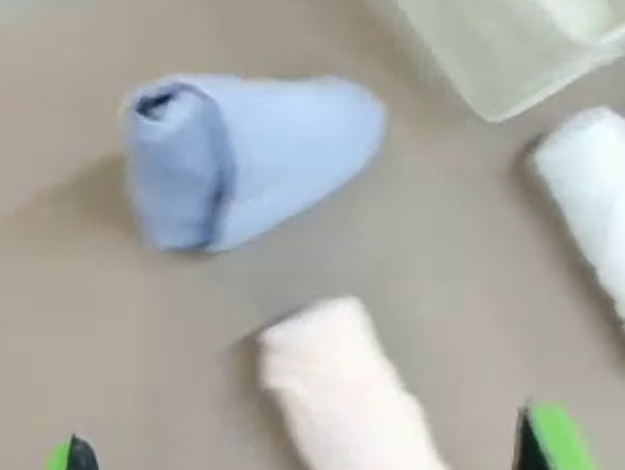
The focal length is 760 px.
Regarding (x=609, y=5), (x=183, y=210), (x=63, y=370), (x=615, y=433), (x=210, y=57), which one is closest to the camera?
(x=183, y=210)

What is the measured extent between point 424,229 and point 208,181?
23.1 cm

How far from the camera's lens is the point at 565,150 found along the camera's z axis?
559mm

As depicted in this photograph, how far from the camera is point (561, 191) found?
57.3 cm

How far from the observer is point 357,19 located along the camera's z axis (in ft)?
1.97

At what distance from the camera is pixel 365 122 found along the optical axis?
0.53m

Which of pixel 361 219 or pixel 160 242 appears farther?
pixel 361 219

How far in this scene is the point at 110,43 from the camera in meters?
0.53

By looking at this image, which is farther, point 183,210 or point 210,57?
point 210,57

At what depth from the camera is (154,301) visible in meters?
0.50

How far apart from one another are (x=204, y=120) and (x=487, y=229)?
30.8 cm

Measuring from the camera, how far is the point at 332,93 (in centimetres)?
49.2

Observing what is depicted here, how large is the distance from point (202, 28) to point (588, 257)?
1.154 ft

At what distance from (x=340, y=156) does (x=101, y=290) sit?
0.603ft

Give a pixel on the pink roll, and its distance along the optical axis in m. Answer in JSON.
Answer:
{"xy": [378, 452], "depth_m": 0.452}

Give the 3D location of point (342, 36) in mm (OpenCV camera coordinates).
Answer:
(26, -157, 591)

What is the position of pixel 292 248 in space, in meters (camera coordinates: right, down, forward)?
(-0.014, 0.010, 0.541)

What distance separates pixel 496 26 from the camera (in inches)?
20.73
